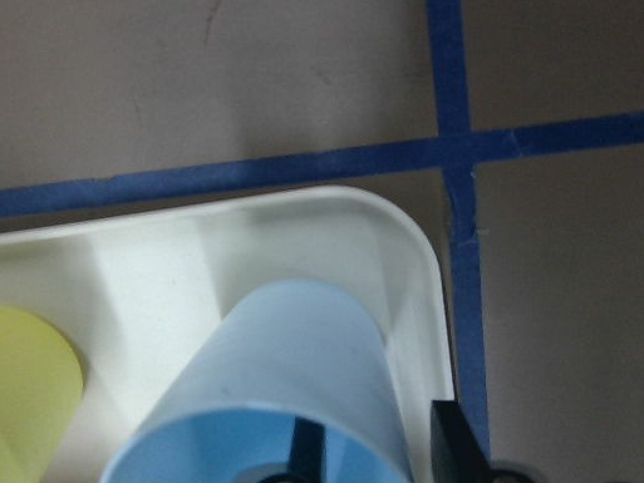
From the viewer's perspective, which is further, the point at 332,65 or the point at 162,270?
the point at 162,270

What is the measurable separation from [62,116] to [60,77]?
0.043 feet

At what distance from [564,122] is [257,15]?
10.3 centimetres

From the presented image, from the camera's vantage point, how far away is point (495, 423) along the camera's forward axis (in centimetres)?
23.5

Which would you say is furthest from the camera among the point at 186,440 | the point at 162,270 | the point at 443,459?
the point at 162,270

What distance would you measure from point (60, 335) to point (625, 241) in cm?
21.0

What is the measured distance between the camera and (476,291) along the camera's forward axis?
0.696 feet

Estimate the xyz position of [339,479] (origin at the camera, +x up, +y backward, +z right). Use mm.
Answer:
(-73, -181, 5)

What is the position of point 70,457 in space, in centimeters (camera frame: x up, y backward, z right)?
(-9.3, -26.0, -10.9)

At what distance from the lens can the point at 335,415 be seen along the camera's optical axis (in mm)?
133

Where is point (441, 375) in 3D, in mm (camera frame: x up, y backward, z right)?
(-51, -221, 45)

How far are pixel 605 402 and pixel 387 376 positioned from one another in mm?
104

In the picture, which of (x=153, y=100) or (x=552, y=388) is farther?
(x=552, y=388)

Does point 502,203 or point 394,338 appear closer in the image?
point 502,203

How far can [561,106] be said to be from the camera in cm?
18.3

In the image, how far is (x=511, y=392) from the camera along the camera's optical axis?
0.748ft

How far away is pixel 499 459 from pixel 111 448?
0.534ft

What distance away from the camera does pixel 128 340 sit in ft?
0.77

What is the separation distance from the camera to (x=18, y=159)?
0.685 feet

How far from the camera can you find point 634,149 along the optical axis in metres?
0.19

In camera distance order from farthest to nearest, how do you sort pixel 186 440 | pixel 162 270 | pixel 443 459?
1. pixel 162 270
2. pixel 186 440
3. pixel 443 459

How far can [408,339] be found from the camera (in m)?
0.22

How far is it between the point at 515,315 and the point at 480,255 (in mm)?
28
